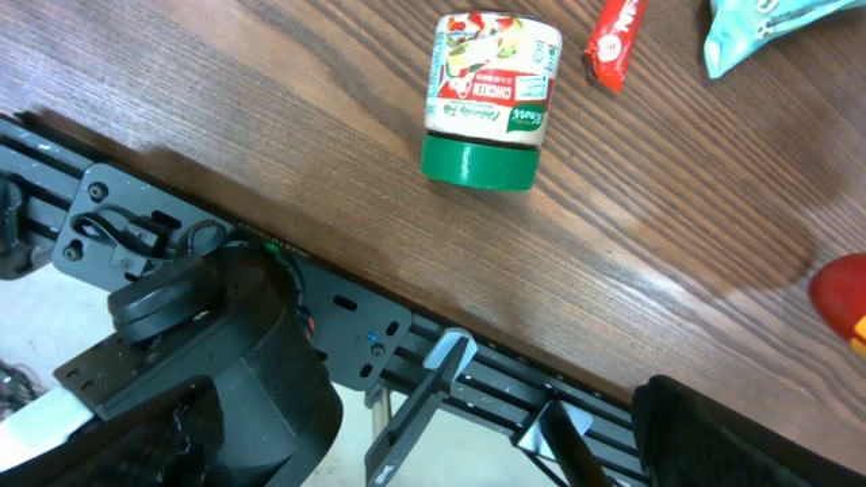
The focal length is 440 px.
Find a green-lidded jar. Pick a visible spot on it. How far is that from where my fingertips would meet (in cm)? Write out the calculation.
Where the fingertips would meet: at (429, 400), depth: about 9.5 cm
Green-lidded jar: at (497, 48), depth: about 20.6 cm
Ahead = object depth - fingertip depth = 20.6 - 9.5 = 11.1 cm
Right of the fingertips: about 3.1 cm
Down from the fingertips: about -12.7 cm
Total distance = sqrt(ahead^2 + right^2 + down^2) = sqrt(11.1^2 + 3.1^2 + (-12.7)^2) = 17.1 cm
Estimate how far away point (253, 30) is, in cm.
24.5
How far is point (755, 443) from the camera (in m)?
0.065
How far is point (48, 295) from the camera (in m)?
0.265
